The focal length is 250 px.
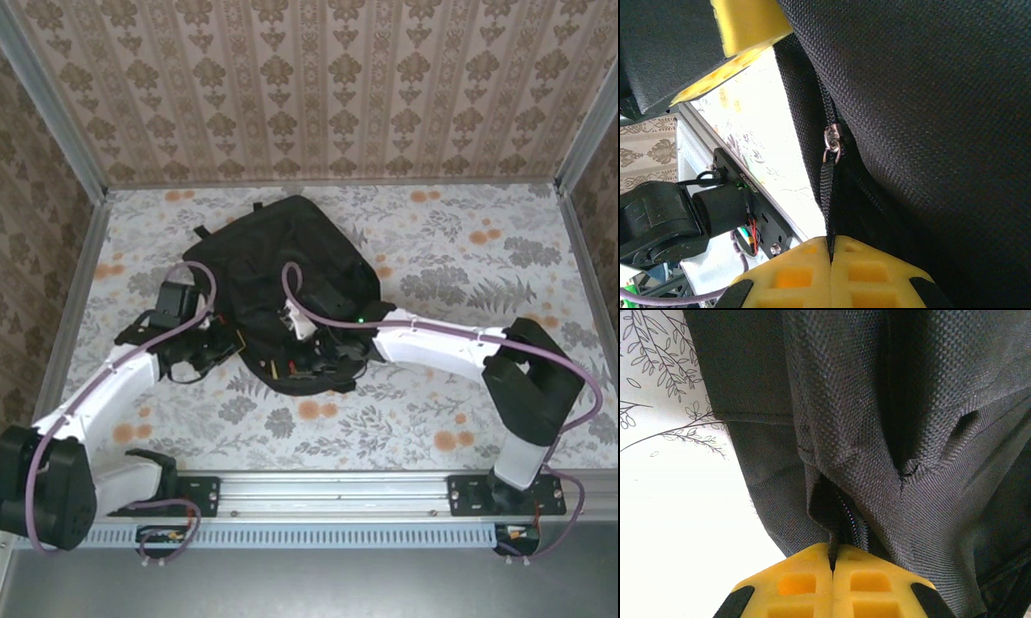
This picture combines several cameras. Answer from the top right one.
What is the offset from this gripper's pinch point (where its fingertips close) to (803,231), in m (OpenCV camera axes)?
(-0.028, 0.052, 0.189)

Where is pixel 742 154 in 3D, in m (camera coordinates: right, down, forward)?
(-0.119, 0.002, 0.351)

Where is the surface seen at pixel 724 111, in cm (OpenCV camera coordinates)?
(-15.1, -6.1, 36.7)

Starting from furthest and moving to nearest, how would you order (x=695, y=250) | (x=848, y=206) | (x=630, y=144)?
(x=630, y=144), (x=695, y=250), (x=848, y=206)

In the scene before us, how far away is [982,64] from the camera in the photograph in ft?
0.20

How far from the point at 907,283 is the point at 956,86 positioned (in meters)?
0.05

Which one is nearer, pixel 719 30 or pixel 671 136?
pixel 719 30

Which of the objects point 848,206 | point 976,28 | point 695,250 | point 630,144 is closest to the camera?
point 976,28

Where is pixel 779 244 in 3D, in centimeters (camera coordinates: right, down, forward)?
(-6.0, 11.2, 30.9)

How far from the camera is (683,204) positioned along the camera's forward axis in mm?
280

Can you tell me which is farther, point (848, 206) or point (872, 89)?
point (848, 206)

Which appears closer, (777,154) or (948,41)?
(948,41)

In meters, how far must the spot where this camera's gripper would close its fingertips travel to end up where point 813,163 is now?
0.03

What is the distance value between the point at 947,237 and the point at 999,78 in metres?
0.04

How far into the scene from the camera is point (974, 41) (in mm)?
63

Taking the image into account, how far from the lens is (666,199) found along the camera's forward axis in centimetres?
27.0

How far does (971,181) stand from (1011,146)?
0.01 metres

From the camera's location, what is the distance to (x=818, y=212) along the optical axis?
0.841 feet

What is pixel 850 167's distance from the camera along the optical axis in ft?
0.33

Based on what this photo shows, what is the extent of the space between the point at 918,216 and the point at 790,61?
78mm

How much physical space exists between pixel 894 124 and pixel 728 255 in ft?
1.60

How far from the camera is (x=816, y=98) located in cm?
10.4

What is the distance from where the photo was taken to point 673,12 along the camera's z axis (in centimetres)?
7.6

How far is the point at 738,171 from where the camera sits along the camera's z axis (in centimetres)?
35.8

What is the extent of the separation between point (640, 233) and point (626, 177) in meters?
0.40

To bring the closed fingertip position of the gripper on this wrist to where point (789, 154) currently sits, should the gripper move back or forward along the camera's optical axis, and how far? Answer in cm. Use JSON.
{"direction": "forward", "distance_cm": 17.8}

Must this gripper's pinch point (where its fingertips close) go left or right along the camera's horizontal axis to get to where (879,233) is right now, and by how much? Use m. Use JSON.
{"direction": "right", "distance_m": 0.018}
